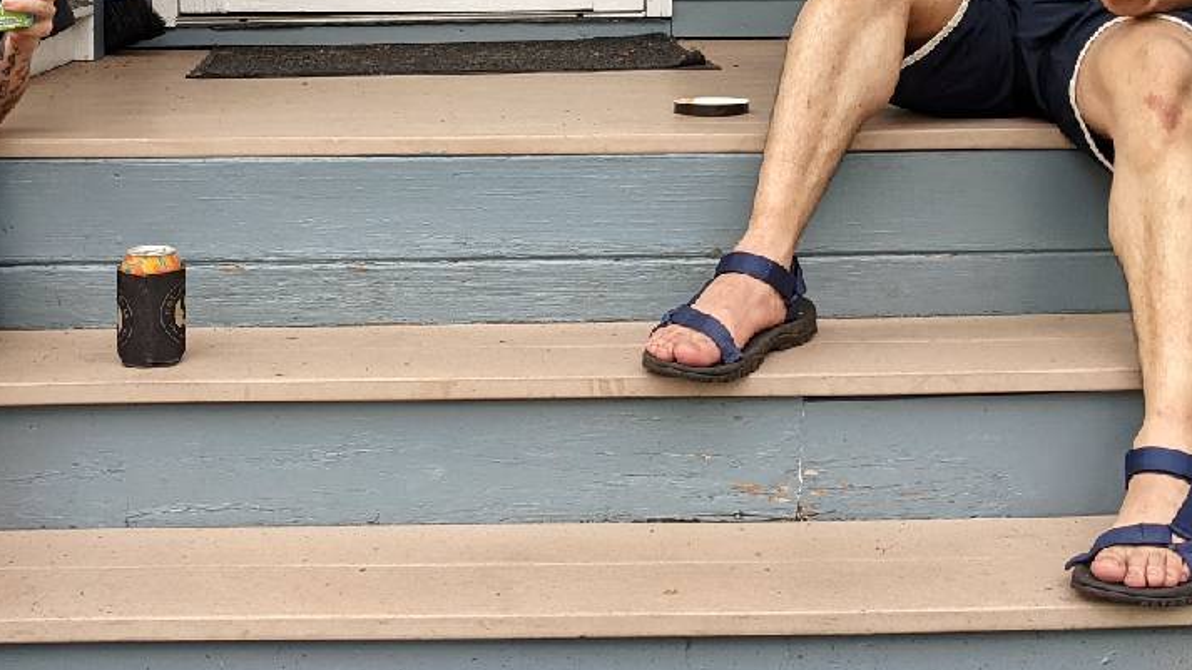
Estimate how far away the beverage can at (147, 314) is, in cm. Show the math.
Opposite edges: (151, 245), (151, 369)
True size ≈ 14.6 cm
Apparent size = 369 - 245 = 124 px
Focal length ≈ 1960 px
Depth = focal length × true size / apparent size = 1960 × 14.6 / 124 = 230.8 cm
